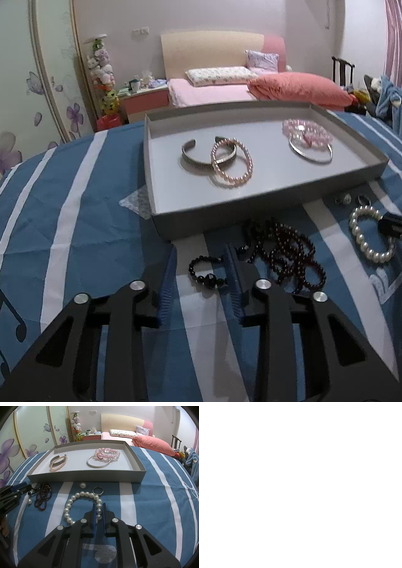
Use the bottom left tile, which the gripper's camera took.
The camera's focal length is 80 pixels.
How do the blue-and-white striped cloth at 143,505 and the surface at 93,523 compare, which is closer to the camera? The surface at 93,523
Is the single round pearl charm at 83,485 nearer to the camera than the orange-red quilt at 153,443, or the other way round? The single round pearl charm
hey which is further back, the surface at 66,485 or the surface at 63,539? The surface at 66,485
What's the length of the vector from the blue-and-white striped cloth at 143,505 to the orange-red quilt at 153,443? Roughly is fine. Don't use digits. One thousand eighty-one millimetres
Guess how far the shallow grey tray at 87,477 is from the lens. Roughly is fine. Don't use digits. One hundred forty-six millimetres
